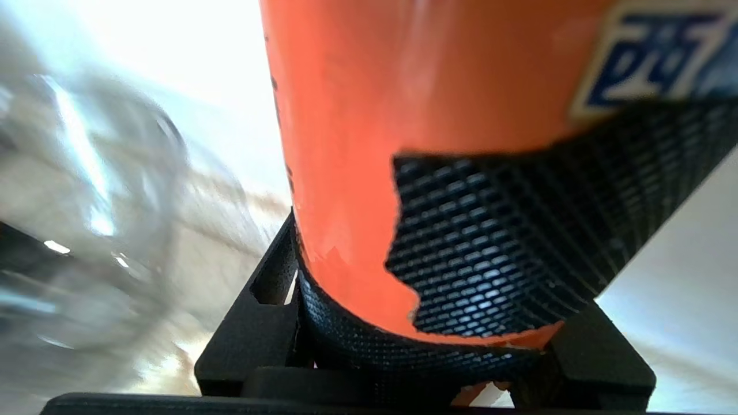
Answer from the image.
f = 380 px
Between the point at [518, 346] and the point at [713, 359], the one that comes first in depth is the point at [518, 346].
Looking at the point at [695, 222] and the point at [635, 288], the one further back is the point at [635, 288].
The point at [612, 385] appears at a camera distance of 71 mm.
